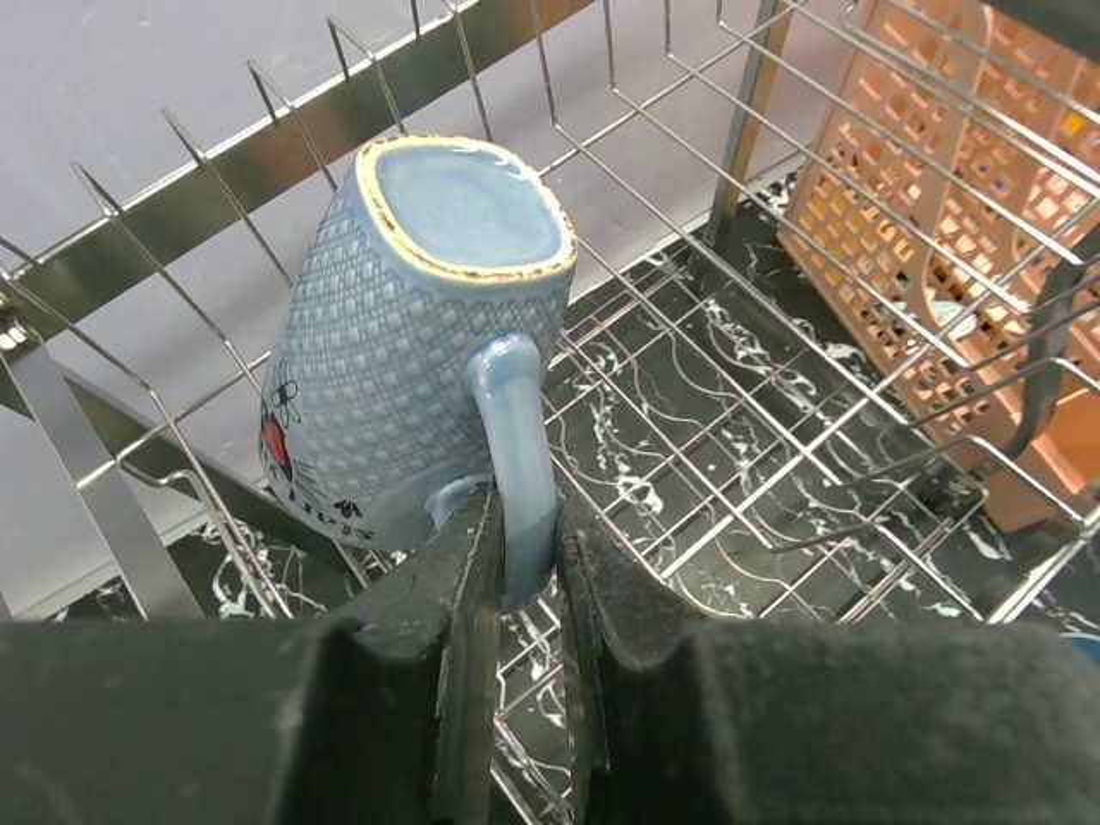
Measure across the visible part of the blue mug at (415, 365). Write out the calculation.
Actual span ≈ 9.1 cm
Endpoints: (402, 547), (433, 136)
Span in pixels = √((433 - 402)² + (547 - 136)²) = 412 px
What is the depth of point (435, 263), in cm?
12.1
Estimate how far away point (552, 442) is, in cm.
56.2
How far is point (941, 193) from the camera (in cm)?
43.2
